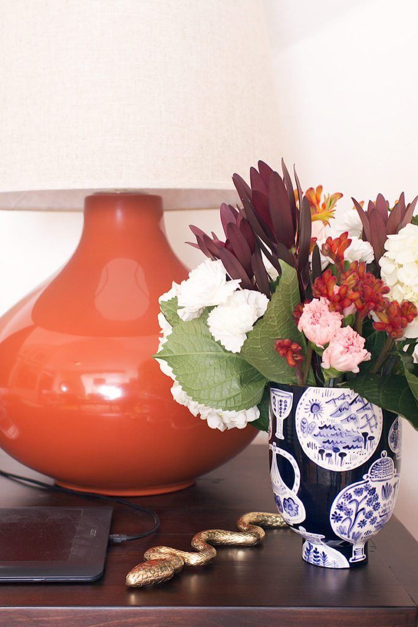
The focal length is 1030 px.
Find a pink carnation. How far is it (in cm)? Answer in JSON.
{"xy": [319, 321], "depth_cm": 100.9}
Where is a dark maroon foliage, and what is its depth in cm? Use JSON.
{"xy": [263, 230], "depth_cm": 109.9}
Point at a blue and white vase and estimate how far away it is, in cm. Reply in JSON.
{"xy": [333, 469], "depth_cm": 107.1}
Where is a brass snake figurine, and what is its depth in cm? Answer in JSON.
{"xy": [204, 548], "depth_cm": 115.2}
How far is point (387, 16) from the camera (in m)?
1.71
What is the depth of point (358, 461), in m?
1.07
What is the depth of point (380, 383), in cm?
105.5
